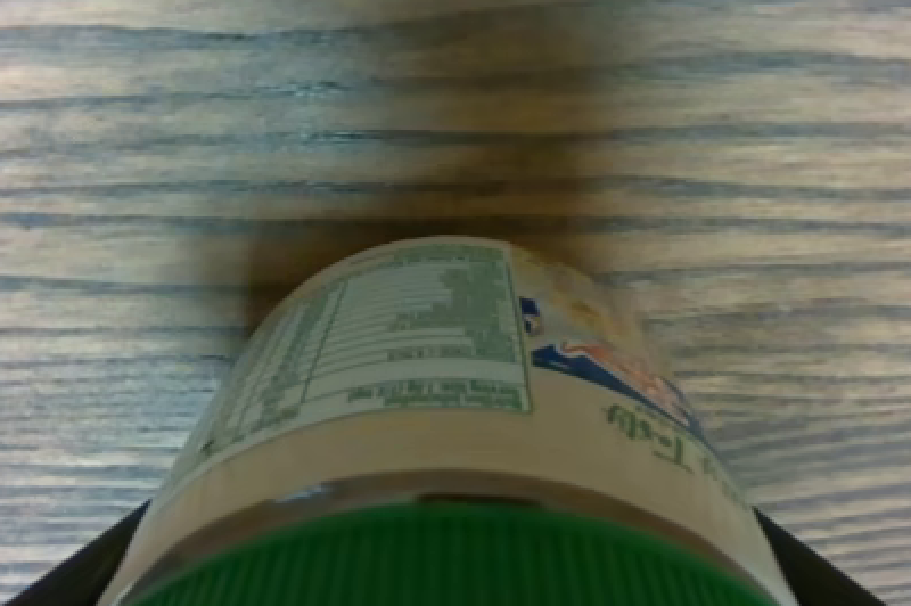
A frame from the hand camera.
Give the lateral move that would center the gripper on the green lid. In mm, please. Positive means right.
-3

